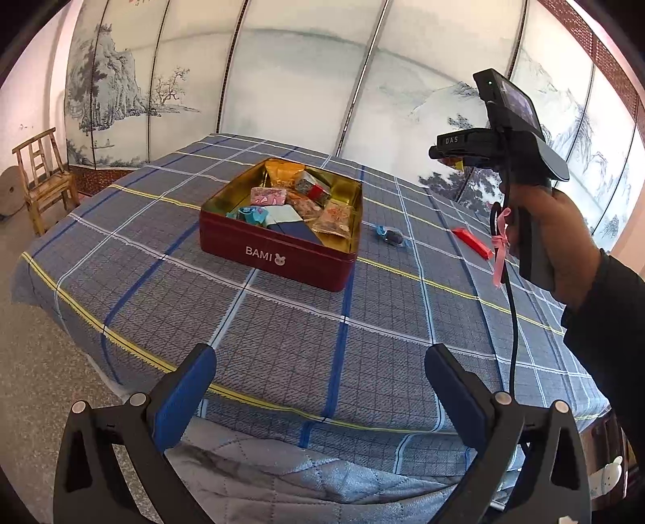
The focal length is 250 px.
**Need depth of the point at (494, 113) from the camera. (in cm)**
14.7

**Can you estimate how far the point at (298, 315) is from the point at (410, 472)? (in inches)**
8.1

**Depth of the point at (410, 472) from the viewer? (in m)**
0.182

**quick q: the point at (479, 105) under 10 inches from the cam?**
no

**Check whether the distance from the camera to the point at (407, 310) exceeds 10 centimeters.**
yes

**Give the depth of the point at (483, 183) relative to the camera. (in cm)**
78.3

